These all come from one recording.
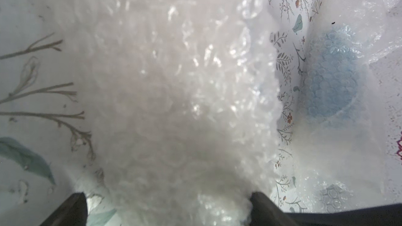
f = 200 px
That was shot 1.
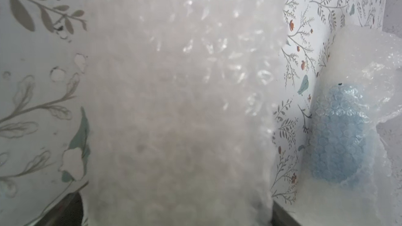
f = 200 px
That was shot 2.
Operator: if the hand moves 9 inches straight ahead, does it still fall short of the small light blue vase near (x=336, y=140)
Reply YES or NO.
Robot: NO
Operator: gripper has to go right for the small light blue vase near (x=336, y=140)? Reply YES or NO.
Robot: YES
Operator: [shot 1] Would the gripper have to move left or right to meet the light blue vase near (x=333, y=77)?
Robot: right
